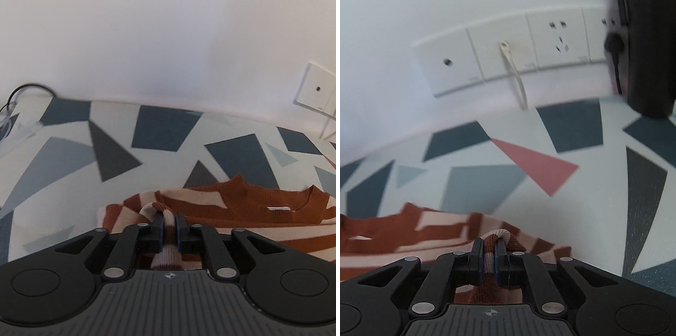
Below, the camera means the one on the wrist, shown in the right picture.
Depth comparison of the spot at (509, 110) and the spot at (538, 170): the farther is the spot at (509, 110).
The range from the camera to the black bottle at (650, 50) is 22 centimetres.
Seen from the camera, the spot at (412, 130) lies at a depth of 37 centimetres.
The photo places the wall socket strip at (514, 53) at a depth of 30 centimetres.
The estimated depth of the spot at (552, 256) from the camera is 15 centimetres.
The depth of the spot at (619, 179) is 22 centimetres.
